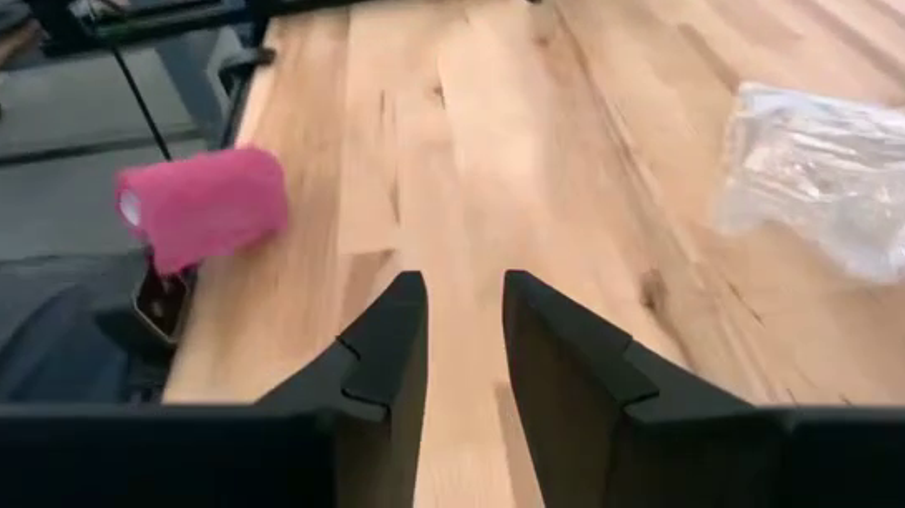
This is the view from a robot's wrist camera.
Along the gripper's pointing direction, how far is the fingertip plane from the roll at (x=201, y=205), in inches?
8.3 inches
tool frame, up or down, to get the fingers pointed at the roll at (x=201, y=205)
down
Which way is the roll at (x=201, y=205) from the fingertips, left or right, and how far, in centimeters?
14.3 centimeters left
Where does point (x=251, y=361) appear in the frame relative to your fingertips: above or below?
below
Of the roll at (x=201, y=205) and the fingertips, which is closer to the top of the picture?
the roll at (x=201, y=205)
